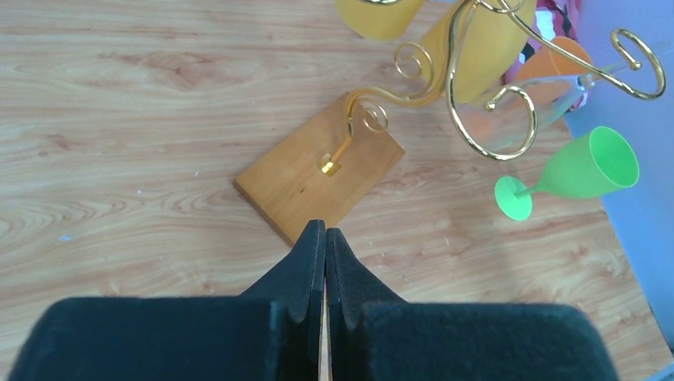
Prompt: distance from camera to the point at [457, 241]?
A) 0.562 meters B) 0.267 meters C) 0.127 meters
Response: A)

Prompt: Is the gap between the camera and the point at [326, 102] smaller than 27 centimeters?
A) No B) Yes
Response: A)

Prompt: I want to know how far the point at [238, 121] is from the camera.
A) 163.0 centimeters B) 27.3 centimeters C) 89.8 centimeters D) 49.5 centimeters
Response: D)

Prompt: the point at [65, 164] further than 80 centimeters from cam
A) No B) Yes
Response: A)

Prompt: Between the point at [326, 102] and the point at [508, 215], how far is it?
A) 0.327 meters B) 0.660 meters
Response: A)

